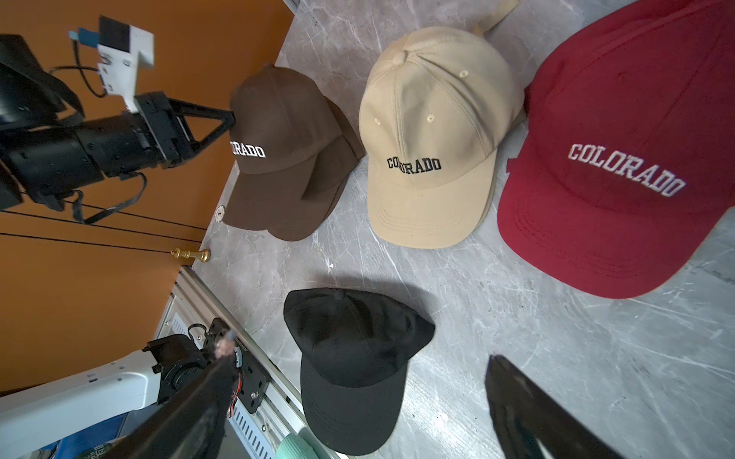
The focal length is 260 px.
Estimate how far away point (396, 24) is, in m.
0.478
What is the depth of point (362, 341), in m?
0.308
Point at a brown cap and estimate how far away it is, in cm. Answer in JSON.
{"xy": [287, 137], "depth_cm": 35.4}
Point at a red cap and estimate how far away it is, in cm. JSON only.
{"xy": [618, 192], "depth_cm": 22.3}
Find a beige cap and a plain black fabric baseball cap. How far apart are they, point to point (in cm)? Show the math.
Beige cap: pixel (442, 99), depth ≈ 28.3 cm
Plain black fabric baseball cap: pixel (358, 333), depth ≈ 31.3 cm
Difference across the image ≈ 26.8 cm
Depth difference = 31.3 − 28.3 = 3.0 cm
Distance = √(difference across the image² + depth difference²) = √(26.8² + 3.0²) = 27.0 cm
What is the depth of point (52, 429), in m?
0.299
